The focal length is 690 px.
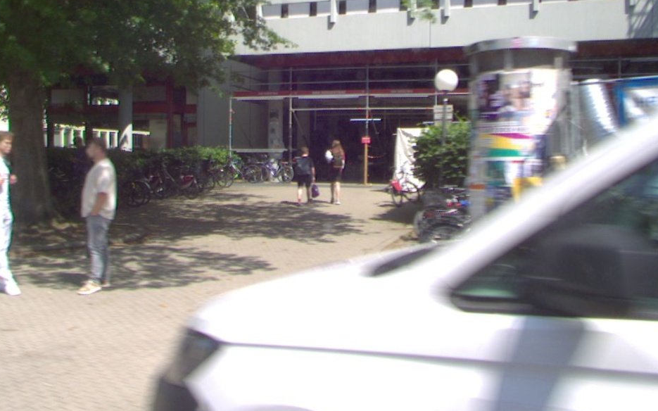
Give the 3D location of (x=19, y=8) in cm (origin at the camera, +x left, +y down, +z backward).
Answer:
(507, -310, -1094)

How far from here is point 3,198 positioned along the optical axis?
775cm

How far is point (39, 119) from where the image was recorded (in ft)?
38.5

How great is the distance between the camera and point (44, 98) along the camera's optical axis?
38.8 ft

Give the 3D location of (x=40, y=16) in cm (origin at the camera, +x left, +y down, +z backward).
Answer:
(526, -331, -1218)

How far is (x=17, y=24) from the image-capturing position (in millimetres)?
10446

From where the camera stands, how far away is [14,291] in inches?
296

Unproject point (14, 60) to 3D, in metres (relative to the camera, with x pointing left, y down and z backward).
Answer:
(5.04, -2.24, -10.74)

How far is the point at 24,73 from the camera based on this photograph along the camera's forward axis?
37.8ft

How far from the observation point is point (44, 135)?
11826 millimetres

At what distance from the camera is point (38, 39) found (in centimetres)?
1057

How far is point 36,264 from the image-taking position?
937 centimetres
